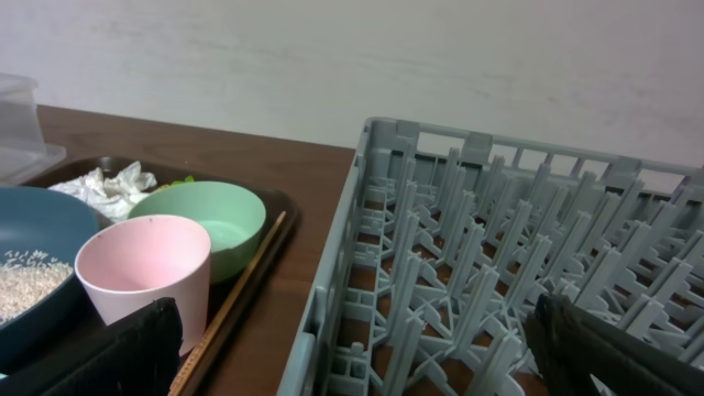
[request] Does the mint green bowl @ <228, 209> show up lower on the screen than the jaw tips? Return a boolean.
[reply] False.
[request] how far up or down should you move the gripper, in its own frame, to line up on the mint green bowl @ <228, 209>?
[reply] Shift 92 millimetres down.
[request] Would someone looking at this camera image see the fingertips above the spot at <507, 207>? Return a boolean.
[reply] False.
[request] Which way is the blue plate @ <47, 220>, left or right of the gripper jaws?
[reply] The blue plate @ <47, 220>? left.
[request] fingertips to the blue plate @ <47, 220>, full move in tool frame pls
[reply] It's 280 millimetres left, 85 millimetres down and 214 millimetres forward in the gripper's frame.
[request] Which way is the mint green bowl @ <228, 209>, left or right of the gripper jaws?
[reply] The mint green bowl @ <228, 209>? left.
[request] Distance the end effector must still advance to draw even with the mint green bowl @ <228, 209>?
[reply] Estimated 252 millimetres.
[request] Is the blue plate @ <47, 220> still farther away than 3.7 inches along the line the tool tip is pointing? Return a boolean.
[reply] True
